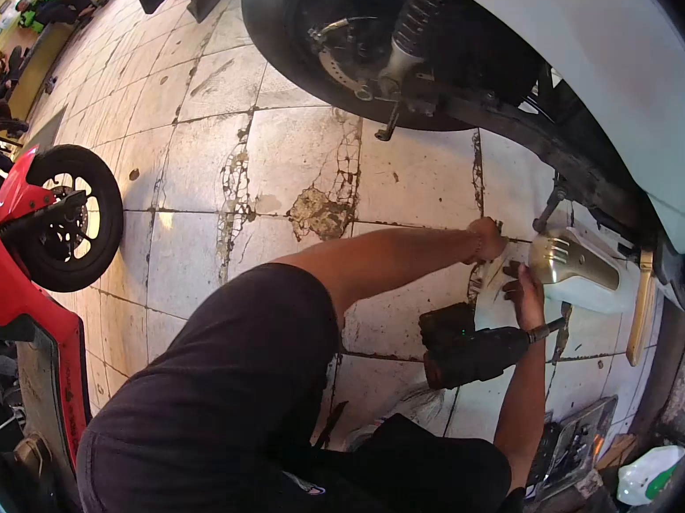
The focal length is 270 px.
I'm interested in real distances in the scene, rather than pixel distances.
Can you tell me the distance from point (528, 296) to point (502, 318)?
0.147m

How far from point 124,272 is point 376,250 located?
34.17 inches

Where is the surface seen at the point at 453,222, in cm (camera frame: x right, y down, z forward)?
(25.5, -7.7, 58.3)

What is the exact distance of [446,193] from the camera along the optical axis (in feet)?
1.922

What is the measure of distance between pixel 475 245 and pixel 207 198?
0.643 meters

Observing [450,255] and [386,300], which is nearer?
[450,255]

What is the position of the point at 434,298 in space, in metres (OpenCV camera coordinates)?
(0.206, 0.094, 0.581)

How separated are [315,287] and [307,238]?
404mm

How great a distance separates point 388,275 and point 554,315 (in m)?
0.602

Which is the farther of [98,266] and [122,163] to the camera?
[122,163]

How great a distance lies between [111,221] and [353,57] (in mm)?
837

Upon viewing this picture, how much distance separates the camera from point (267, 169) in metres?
0.637

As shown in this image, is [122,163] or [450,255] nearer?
[450,255]

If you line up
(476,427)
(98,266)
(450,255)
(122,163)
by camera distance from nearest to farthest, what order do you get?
(450,255) → (476,427) → (98,266) → (122,163)

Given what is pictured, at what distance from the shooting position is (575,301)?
1.724 feet

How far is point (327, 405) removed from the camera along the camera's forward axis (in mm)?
612

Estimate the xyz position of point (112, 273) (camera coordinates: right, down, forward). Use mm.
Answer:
(-806, 63, 705)

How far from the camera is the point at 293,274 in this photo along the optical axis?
0.221 meters

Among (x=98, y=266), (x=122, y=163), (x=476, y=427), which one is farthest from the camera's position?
(x=122, y=163)

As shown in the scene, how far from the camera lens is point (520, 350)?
0.320m

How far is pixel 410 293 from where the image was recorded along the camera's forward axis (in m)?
0.587

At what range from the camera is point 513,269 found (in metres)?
0.480

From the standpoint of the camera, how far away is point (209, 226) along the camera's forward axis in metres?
0.652
